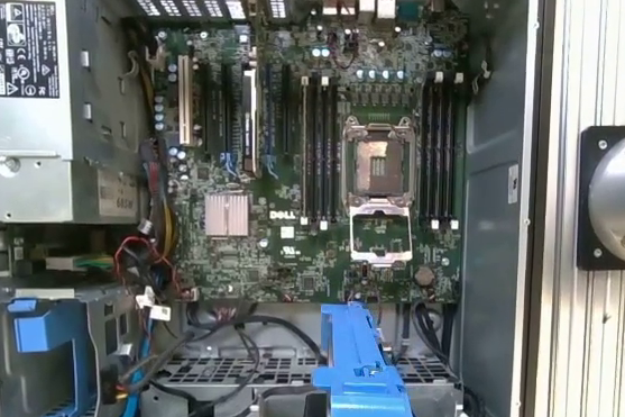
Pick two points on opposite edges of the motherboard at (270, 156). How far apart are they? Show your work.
Actual size: about 30.8 cm
Endpoints: (167, 156), (462, 156)
Size in the image = 462 - 167 = 295 px
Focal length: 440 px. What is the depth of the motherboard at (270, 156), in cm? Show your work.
Distance from the camera = focal length * actual size / size in the image = 440 * 30.8 / 295 = 45.9 cm
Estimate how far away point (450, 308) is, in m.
0.496
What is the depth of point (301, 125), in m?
0.454
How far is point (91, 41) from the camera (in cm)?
33.7
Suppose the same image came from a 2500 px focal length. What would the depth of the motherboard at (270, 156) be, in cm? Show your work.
Distance from the camera = focal length * actual size / size in the image = 2500 * 30.8 / 295 = 261.0 cm
